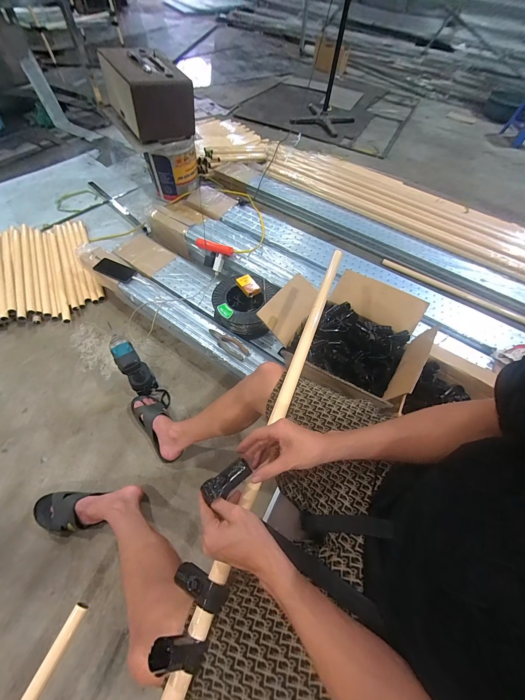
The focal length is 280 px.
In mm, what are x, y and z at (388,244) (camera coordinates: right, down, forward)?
(642, -537, 1405)

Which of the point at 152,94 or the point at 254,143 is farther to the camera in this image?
the point at 254,143

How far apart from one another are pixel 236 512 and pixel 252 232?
1.272m

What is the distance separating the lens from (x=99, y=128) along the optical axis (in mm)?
2038

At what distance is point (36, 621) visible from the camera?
67.4 centimetres

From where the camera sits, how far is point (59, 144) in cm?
181.3

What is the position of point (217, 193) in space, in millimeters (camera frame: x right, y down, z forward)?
(-239, -829, 1469)

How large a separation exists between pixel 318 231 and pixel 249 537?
149.3 cm

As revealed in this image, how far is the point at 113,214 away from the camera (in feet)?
4.847

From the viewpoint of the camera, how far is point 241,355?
0.926 metres

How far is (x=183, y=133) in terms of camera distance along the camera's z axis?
4.215ft

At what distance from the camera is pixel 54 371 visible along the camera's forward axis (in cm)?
102.7

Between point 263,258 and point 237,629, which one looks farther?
point 263,258

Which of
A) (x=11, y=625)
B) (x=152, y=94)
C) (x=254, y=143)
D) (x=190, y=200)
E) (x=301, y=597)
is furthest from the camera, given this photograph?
(x=254, y=143)

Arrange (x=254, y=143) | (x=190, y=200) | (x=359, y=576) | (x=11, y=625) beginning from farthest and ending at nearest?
(x=254, y=143), (x=190, y=200), (x=11, y=625), (x=359, y=576)

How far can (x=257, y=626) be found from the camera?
0.368 meters

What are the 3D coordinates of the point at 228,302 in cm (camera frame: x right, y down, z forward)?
(-12.5, -17.3, 100.7)

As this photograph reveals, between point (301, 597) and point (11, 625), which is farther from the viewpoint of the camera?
point (11, 625)

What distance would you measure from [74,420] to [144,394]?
0.247m

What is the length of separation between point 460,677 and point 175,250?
1443 millimetres

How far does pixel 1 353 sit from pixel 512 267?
2228mm

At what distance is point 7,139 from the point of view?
176.1 cm

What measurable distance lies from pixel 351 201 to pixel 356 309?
0.869 m
